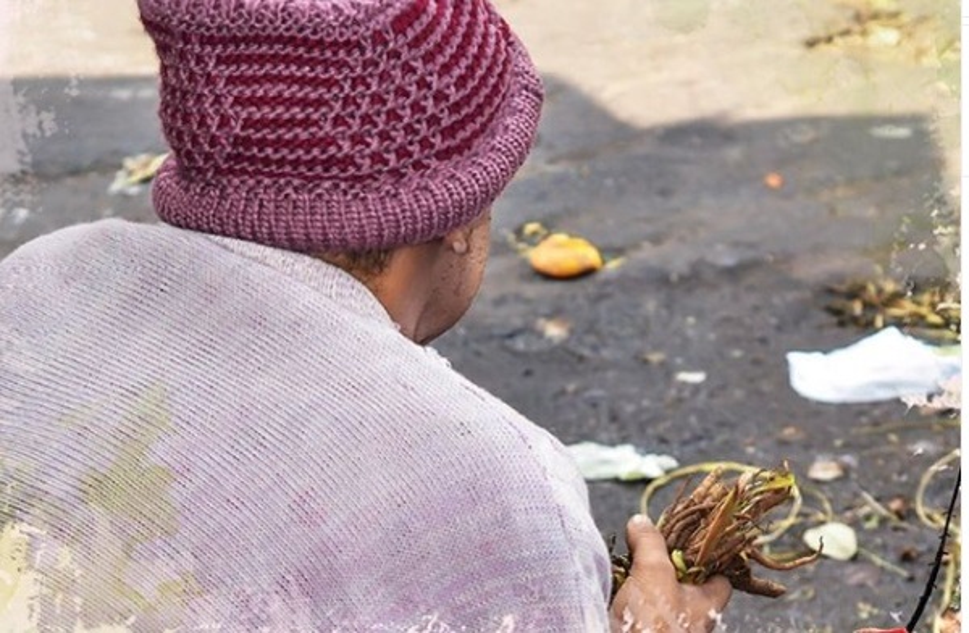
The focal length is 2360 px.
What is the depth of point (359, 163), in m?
1.75
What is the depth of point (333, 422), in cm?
169.9
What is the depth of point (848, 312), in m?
2.96
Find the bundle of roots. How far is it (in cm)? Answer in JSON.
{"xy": [722, 532], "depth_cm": 196.4}
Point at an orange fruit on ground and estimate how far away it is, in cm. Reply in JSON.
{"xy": [564, 257], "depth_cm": 314.8}
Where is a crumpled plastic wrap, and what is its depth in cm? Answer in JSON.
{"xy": [874, 370], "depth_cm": 280.5}
